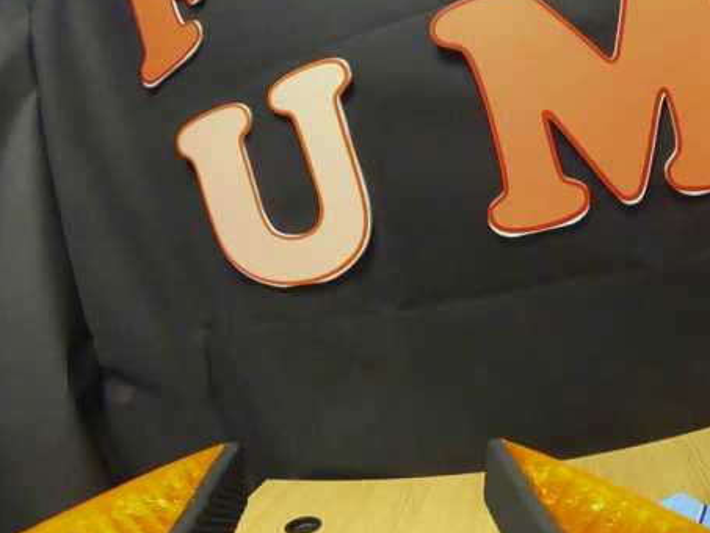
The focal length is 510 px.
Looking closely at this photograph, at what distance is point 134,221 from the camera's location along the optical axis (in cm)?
78.3

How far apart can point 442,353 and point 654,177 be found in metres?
0.37

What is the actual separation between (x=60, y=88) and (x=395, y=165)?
0.70 metres

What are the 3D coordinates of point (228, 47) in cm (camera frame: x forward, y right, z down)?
(64.6, -18.6, -35.6)

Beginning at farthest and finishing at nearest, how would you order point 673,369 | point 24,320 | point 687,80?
1. point 24,320
2. point 673,369
3. point 687,80

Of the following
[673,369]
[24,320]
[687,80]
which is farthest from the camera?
[24,320]

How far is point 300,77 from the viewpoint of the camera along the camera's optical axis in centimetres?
60.5

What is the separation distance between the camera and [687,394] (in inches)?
22.08

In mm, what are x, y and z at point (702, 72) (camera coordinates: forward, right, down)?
(435, 402, -245)

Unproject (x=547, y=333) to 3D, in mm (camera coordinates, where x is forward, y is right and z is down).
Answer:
(598, 243, 98)

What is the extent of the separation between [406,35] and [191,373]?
670mm

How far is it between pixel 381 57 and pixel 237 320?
47.3cm

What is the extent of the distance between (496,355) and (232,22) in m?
0.65

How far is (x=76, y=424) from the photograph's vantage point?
75.4cm

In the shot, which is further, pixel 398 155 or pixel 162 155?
pixel 162 155

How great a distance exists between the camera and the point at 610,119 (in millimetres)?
494

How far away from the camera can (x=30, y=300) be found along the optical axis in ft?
2.46

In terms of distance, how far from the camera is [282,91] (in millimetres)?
620

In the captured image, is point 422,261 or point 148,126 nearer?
point 422,261

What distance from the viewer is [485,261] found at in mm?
597

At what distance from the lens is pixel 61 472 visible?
0.71 metres

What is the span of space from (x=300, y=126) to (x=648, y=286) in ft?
1.64
